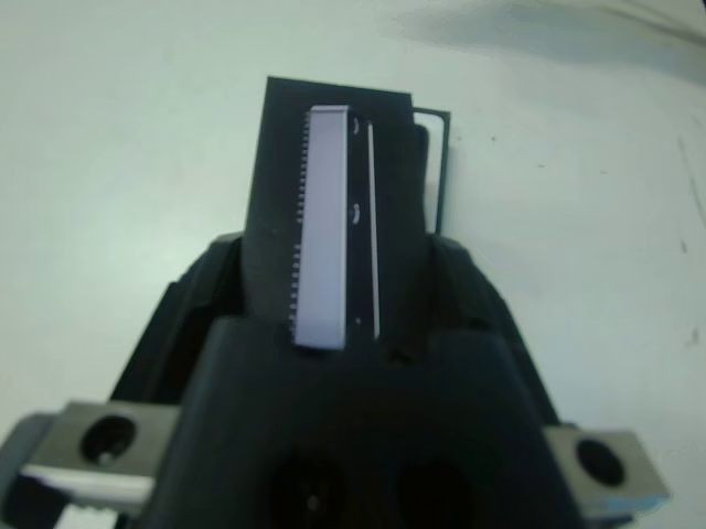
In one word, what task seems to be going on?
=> Grasping
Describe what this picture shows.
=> A black gripper is seen from above against a pale surface, with a dark, flat-looking rectangular object bearing a long light strip between its jaws.
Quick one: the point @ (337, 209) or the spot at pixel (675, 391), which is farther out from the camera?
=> spot at pixel (675, 391)
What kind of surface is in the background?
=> A plain white surface with a few marks
